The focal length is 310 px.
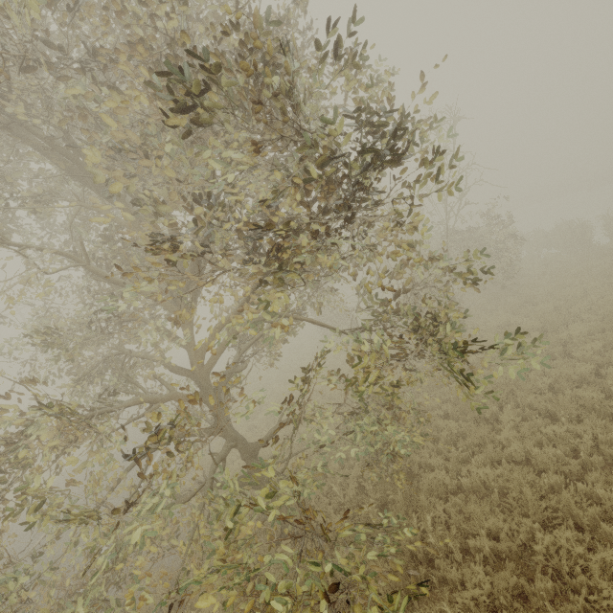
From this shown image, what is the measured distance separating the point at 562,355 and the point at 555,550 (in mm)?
7491

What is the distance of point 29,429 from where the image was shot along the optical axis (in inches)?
204

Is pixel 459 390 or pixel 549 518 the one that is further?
pixel 549 518

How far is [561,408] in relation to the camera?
8.12m

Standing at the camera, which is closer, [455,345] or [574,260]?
[455,345]

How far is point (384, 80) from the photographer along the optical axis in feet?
18.7

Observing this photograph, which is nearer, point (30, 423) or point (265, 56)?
point (265, 56)

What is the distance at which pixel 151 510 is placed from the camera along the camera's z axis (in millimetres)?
4023

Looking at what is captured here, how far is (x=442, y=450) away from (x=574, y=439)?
3.02 meters

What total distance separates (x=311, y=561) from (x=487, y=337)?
41.1 ft

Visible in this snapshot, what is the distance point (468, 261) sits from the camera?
4.89m

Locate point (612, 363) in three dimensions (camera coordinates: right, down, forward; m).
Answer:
(8.99, 1.67, 9.00)

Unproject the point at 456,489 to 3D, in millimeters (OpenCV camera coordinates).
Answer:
(3634, 4446, 7430)

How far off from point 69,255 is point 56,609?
22.2 feet

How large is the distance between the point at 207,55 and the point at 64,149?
503 centimetres

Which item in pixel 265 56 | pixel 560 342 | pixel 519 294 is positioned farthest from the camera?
pixel 519 294

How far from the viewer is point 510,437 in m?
7.64

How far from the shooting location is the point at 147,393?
20.3ft

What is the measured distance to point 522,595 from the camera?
16.9 ft

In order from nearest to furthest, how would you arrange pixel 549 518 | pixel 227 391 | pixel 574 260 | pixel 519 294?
pixel 227 391 → pixel 549 518 → pixel 519 294 → pixel 574 260

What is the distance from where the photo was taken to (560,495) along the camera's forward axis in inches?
228

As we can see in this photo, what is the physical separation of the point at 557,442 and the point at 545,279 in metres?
12.6
